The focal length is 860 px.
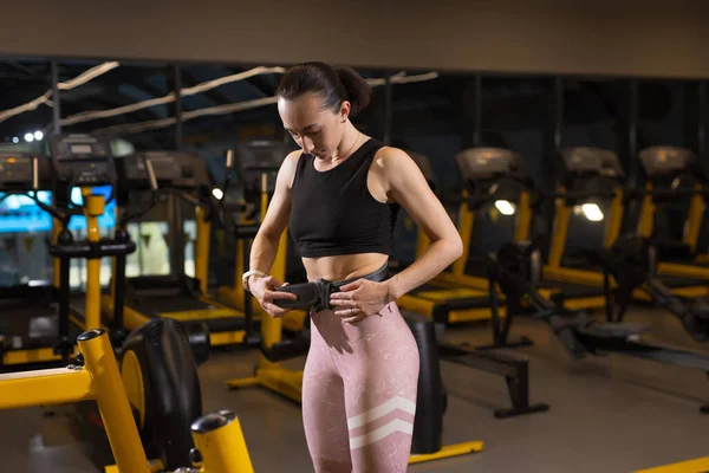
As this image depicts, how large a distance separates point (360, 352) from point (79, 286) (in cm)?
637

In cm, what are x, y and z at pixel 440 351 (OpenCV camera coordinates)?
(51, 69, 520)

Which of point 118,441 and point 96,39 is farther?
point 96,39

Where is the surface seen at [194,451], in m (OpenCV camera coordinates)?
(-0.27, 0.37, 1.48)

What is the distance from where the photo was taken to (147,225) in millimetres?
8062

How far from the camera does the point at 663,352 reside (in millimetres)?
4988

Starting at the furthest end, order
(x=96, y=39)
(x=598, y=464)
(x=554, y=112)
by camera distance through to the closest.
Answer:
1. (x=554, y=112)
2. (x=96, y=39)
3. (x=598, y=464)

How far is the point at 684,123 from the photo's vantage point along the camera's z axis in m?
10.2

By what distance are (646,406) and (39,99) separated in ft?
17.9

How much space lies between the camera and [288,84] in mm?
1949

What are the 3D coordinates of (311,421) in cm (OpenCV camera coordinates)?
(-11, 46, 213)

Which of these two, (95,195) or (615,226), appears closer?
(95,195)

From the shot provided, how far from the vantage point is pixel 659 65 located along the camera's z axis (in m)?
9.55

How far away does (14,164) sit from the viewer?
545 cm

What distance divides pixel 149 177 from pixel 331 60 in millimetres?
2746

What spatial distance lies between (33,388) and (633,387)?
168 inches

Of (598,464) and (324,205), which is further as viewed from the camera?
(598,464)

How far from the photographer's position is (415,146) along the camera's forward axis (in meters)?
9.02

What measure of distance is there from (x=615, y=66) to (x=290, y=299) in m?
8.19

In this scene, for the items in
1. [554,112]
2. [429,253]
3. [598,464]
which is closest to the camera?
[429,253]

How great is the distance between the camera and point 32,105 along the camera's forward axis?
7387 millimetres

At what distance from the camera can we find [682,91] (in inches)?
399

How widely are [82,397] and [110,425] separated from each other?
0.10 metres
